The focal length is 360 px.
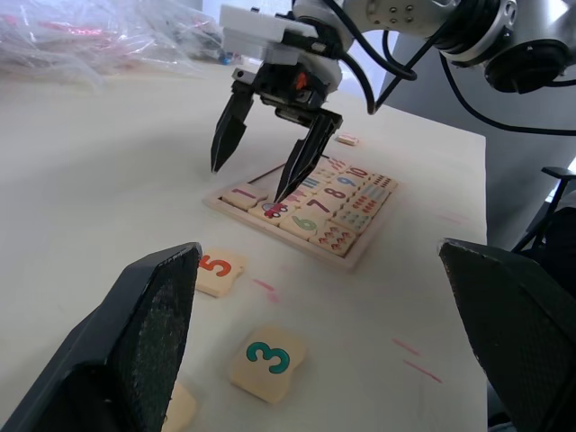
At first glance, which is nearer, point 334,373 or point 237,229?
point 334,373

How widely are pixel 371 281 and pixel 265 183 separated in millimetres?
141

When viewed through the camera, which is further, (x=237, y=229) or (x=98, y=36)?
(x=98, y=36)

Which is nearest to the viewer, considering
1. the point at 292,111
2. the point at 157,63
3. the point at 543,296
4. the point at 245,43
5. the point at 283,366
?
the point at 543,296

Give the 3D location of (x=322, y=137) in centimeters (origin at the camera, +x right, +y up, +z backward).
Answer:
(2.9, 6.3, -28.6)

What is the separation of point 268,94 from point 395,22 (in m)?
0.120

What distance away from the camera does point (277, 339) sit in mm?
180

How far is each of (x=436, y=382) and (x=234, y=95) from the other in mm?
260

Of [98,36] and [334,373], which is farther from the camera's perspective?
[98,36]

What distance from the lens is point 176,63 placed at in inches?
23.95

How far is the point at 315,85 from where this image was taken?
27.5cm

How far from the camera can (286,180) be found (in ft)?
0.945

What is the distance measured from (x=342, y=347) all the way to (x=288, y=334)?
29mm

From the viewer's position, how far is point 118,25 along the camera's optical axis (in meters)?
0.538

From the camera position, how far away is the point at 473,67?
0.328 m

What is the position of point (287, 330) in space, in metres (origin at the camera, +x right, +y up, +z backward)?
(0.000, -0.061, -0.188)

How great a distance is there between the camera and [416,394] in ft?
0.558

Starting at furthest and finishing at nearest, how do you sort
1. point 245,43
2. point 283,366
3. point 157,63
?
point 157,63
point 245,43
point 283,366

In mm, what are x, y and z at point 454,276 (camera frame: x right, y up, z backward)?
(45, -16, -93)

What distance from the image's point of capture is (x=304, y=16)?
271mm

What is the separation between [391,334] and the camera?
201mm

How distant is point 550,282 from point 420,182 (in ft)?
1.242

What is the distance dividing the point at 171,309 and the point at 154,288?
12mm
